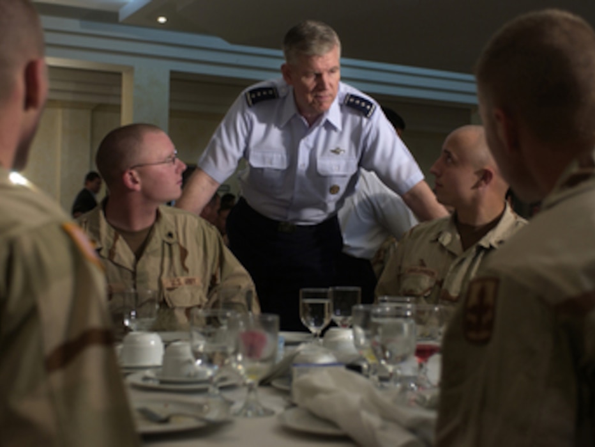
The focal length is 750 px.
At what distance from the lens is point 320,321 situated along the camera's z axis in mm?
1988

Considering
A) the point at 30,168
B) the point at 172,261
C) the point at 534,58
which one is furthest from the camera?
the point at 30,168

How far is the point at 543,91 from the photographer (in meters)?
1.09

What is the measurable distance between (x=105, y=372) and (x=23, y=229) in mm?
186

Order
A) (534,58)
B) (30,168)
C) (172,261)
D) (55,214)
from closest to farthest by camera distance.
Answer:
1. (55,214)
2. (534,58)
3. (172,261)
4. (30,168)

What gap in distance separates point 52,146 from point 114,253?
11232 millimetres

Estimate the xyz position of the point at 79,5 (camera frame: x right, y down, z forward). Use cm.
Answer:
(-214, -213, 730)

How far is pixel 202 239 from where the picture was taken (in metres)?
2.89

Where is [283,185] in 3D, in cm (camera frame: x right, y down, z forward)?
(-6, -17, 327)

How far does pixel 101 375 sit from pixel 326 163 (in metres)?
2.47

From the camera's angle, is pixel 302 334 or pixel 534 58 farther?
pixel 302 334

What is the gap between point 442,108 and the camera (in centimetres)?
1342

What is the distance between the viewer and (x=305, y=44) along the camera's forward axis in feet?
9.72

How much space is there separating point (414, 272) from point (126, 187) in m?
1.15

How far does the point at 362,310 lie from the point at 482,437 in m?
0.52

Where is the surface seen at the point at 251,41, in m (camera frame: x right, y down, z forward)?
(-0.49, -1.95, 8.05)

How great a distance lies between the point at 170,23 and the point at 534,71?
706 cm

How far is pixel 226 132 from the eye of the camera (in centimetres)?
325

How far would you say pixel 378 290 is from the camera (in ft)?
10.0

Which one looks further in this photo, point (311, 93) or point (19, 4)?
point (311, 93)

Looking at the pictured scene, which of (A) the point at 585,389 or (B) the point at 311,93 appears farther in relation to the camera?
(B) the point at 311,93

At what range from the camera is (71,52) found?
8.11 metres

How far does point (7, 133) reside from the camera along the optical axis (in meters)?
0.97
